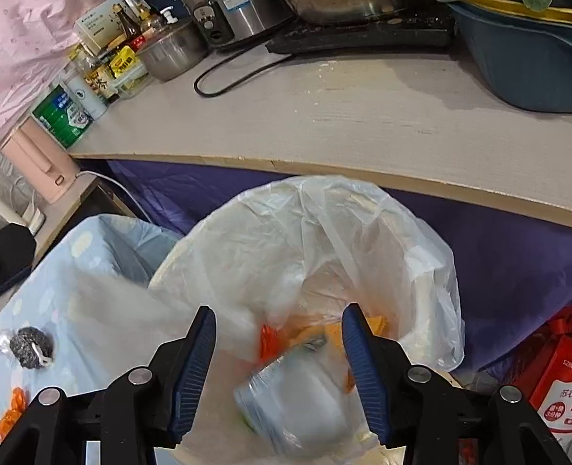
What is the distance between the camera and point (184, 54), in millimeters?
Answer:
Estimated at 659 mm.
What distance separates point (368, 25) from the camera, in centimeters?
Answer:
About 34.1 cm from the camera.
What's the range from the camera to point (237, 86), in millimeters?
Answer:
Maybe 472 mm.
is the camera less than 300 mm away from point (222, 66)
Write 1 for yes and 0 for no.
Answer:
0
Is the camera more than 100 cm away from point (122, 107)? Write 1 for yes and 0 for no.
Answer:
0
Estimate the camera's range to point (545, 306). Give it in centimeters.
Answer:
About 37.4 cm.
